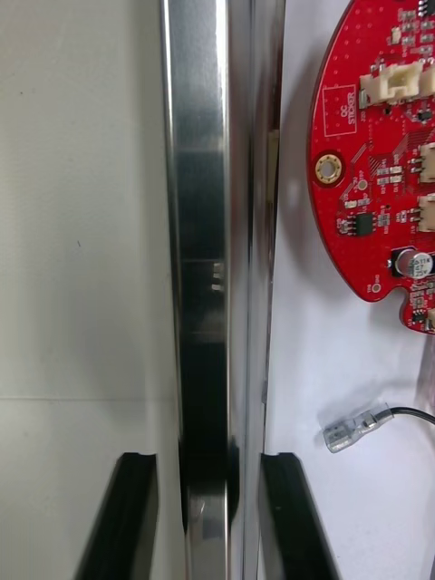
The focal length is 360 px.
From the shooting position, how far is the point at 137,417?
11.4 cm

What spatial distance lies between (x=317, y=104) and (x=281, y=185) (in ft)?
0.07

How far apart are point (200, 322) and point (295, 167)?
0.05 meters

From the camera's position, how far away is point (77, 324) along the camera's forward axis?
0.10 metres

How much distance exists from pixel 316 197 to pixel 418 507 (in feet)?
0.38

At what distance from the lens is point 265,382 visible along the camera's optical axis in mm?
107

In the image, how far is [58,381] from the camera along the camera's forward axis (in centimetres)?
11.0

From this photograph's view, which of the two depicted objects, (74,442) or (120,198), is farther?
(74,442)

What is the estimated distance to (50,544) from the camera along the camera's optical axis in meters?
0.13

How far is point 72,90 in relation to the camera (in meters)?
0.09

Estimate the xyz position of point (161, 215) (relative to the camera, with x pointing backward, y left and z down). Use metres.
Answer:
(-0.095, 0.013, -0.020)

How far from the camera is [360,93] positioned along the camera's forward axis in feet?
0.24

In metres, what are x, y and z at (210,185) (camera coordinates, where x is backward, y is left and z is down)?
(-0.063, 0.000, -0.018)

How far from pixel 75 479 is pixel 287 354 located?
8.4 cm

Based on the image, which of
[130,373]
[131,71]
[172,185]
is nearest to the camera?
[172,185]

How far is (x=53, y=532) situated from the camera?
0.13 meters

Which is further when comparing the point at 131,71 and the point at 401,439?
the point at 401,439
